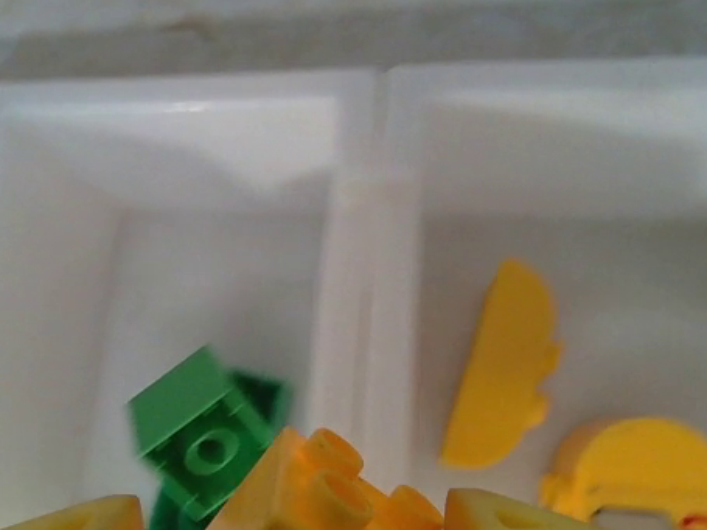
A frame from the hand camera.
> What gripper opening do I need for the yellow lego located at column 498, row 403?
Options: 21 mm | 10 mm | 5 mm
21 mm
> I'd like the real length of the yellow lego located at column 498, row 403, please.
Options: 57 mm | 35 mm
57 mm
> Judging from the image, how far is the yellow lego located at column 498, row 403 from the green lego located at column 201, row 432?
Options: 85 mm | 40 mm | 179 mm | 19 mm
85 mm
